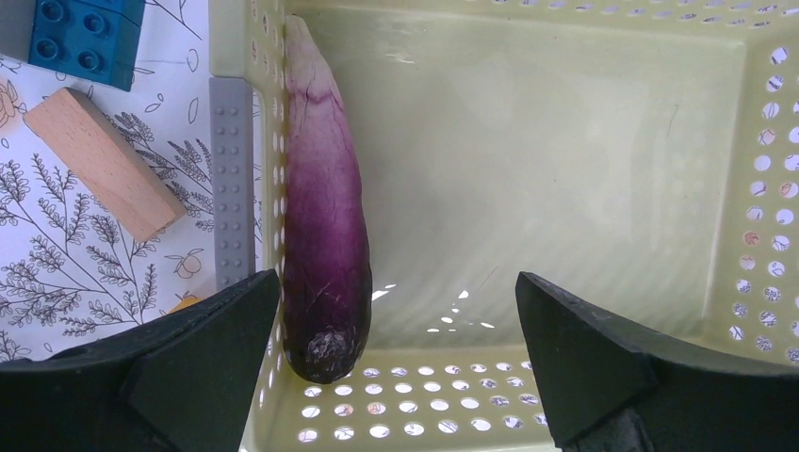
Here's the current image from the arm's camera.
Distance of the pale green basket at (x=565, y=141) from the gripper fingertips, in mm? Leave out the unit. 149
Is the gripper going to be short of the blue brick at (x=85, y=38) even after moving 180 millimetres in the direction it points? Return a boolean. false
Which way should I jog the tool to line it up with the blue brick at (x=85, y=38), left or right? left
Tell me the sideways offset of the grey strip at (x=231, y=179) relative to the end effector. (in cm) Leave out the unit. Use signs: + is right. -5.5
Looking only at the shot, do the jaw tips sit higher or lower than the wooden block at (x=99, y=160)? lower
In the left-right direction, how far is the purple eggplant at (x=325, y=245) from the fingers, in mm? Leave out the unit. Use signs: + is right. -33
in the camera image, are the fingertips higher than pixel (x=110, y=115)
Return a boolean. false
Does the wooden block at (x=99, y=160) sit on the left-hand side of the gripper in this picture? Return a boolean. true
